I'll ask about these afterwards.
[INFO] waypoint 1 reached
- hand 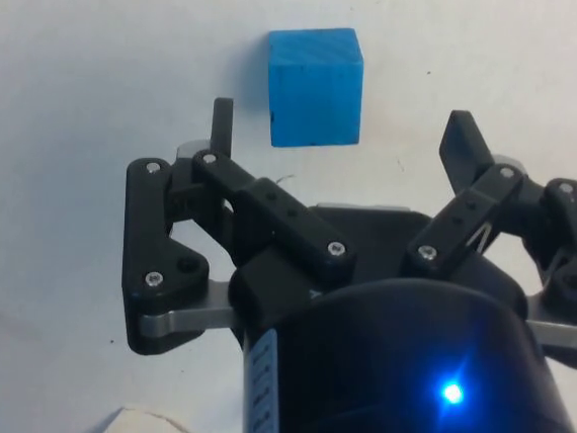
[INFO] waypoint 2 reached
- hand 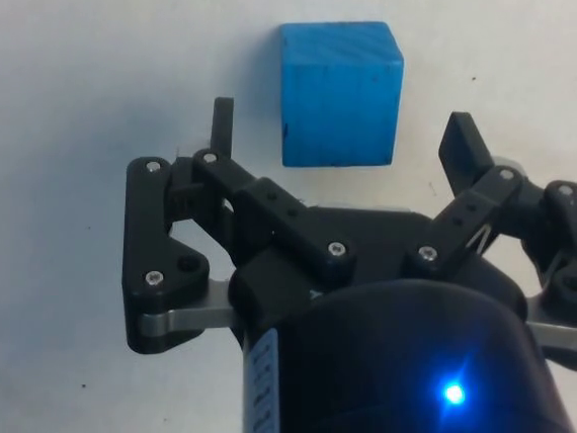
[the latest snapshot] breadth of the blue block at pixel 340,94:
4.9 cm.
